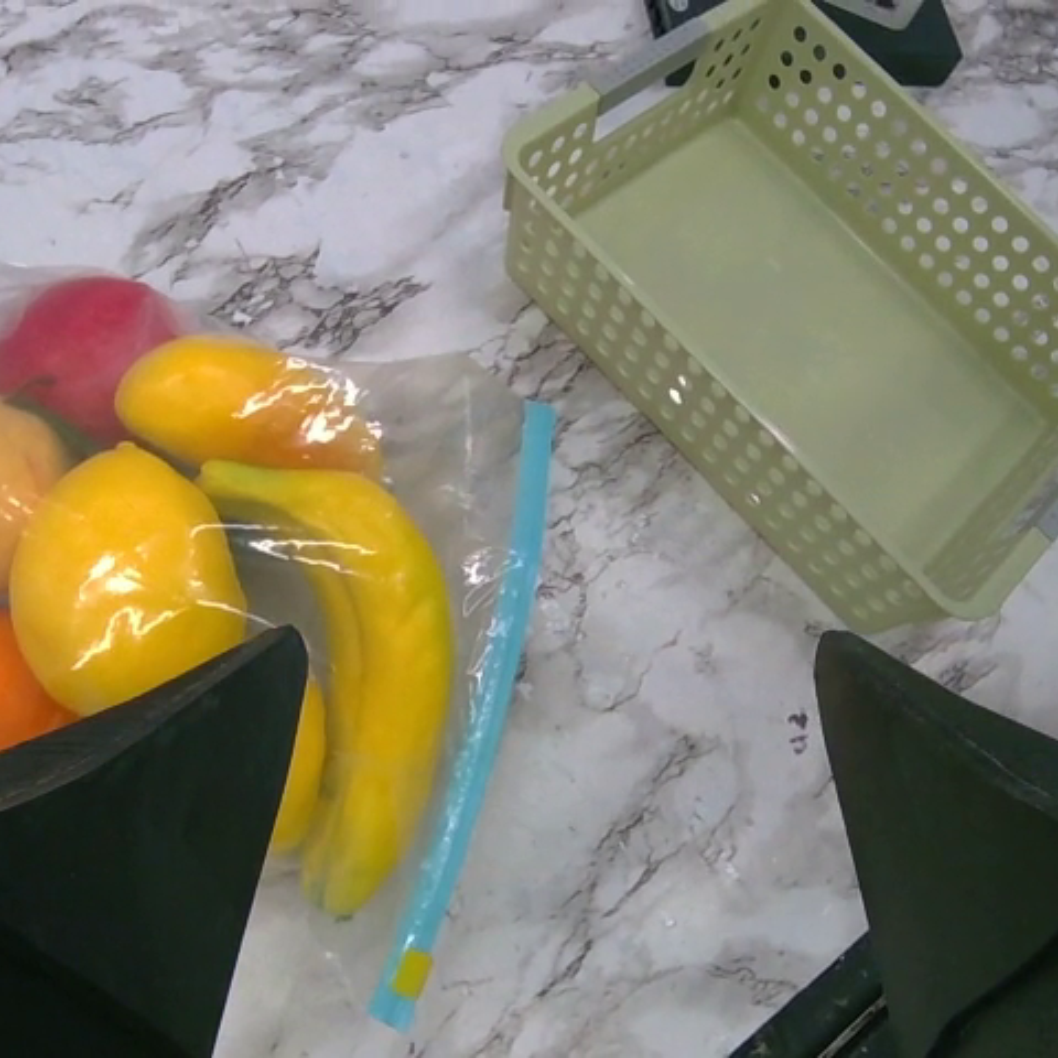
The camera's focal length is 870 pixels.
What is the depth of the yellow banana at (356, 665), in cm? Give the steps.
Physical size ≈ 13.9 cm
Edge pixels: (305, 471), (405, 852)
Size in the image = √((405 − 305)² + (852 − 471)²) = 394 px
Depth = focal length × physical size / size in the image = 870 × 13.9 / 394 = 30.7 cm
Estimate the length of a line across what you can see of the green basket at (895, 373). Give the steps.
Physical size ≈ 29.6 cm
Edge pixels: (600, 77), (1056, 534)
Size in the image = √((1056 − 600)² + (534 − 77)²) = 646 px
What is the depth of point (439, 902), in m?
0.302
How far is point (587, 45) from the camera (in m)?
0.520
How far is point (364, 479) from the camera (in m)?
0.316
